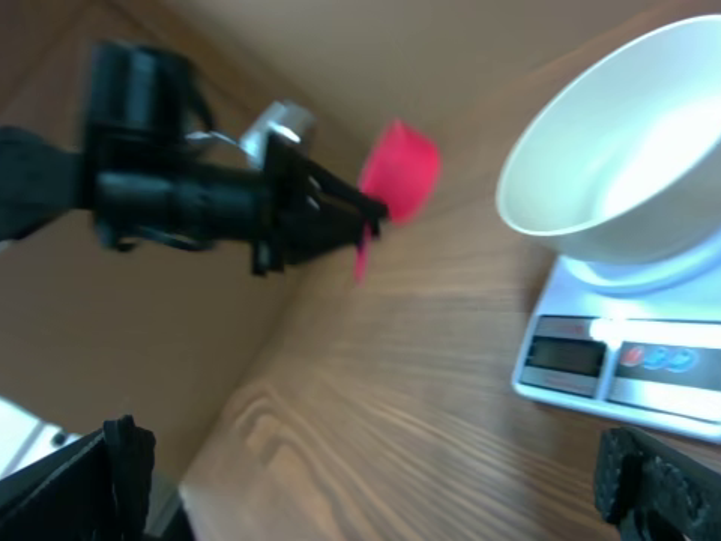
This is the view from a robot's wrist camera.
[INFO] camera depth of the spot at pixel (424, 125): 94.2 centimeters
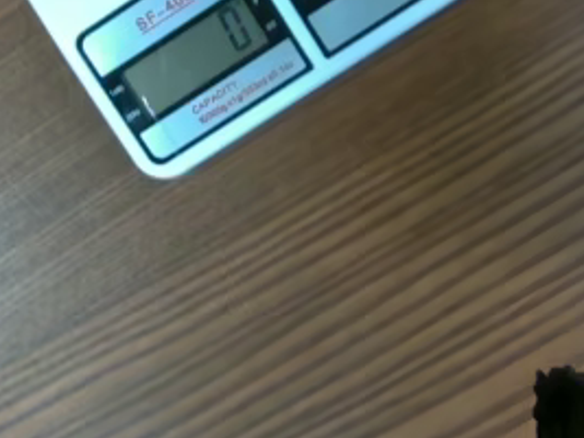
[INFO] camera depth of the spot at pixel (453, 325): 28.5 centimeters
